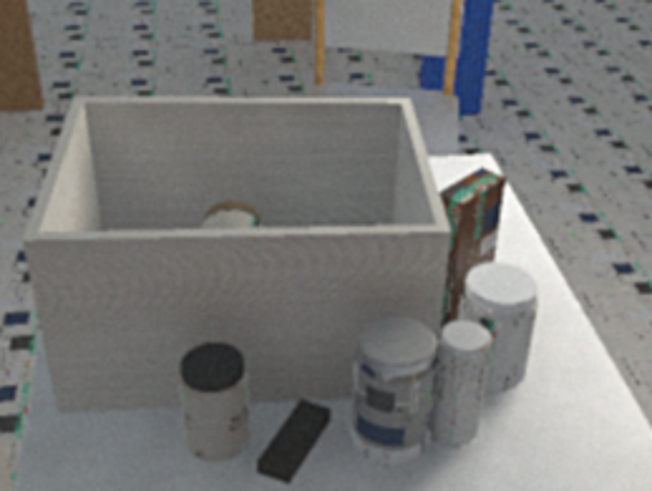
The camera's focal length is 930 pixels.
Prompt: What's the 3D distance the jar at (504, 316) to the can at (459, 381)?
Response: approx. 10 cm

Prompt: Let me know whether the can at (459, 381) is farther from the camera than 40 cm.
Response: yes

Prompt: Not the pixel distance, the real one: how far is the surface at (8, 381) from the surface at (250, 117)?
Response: approx. 148 cm

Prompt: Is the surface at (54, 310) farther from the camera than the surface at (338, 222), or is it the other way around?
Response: the surface at (338, 222)

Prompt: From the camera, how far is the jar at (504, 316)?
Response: approx. 97 cm

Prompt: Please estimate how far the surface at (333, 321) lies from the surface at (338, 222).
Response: approx. 30 cm

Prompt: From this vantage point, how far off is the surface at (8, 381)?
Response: approx. 236 cm

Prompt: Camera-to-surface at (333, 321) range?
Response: approx. 96 cm

